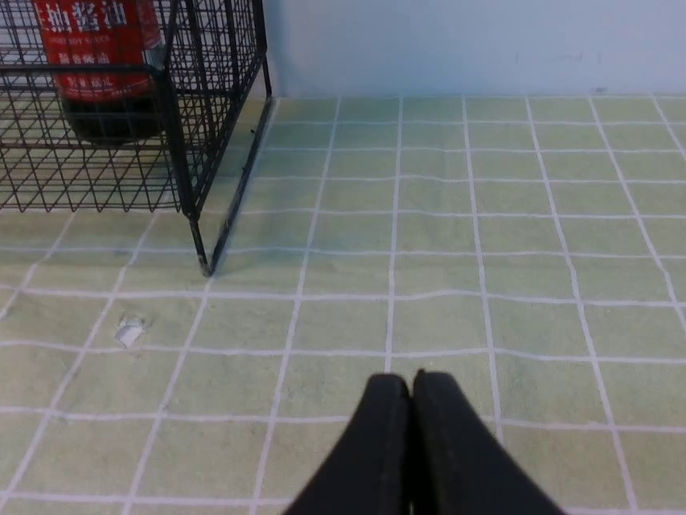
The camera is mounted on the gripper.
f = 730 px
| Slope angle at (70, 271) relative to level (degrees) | 0 |
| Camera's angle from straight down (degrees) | 53 |
